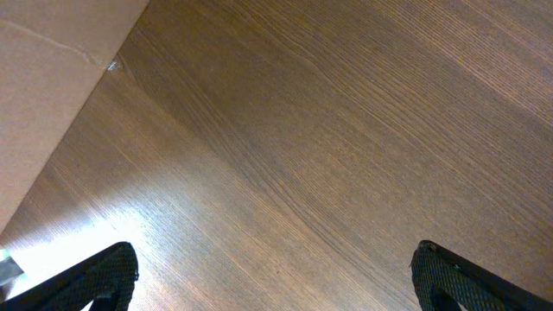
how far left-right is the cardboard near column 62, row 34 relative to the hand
Left: 11.0 inches
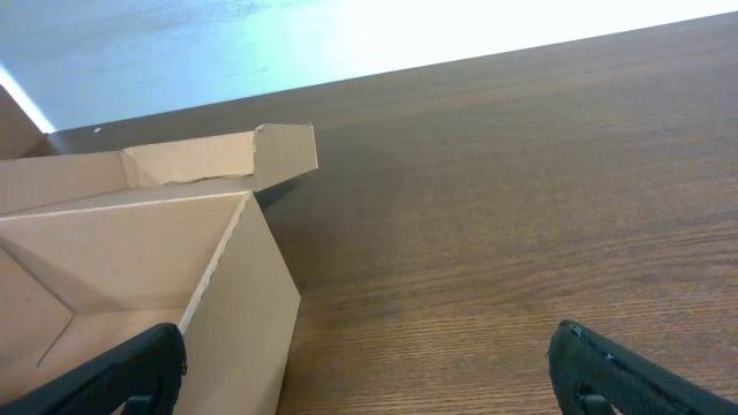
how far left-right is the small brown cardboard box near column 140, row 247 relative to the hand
Left: 5.8 inches
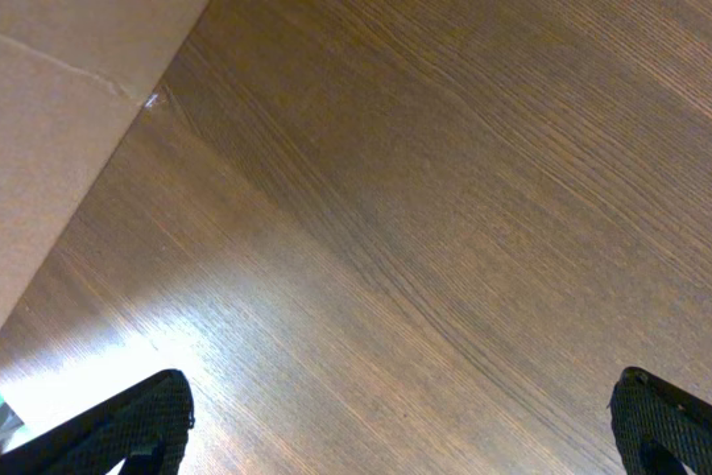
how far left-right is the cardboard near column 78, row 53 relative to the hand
Left: 11.1 inches
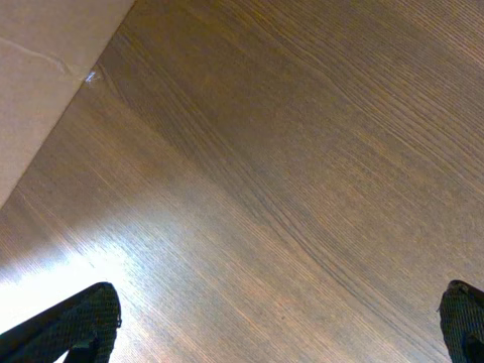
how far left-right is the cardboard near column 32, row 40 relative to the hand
Left: 11.0 inches
